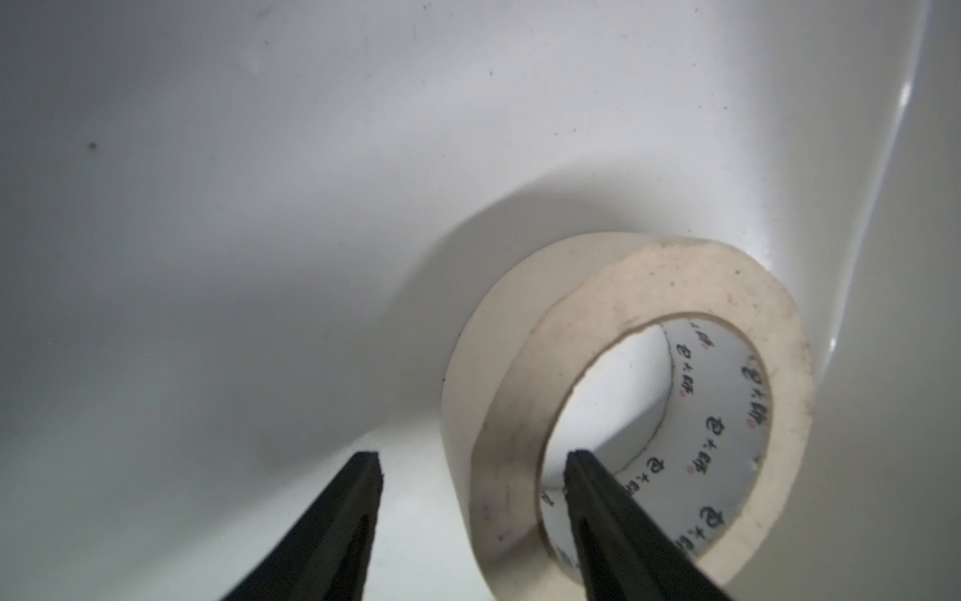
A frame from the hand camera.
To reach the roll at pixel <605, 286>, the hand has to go right.
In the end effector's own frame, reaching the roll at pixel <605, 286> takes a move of 30 mm right, 53 mm up and 5 mm forward.
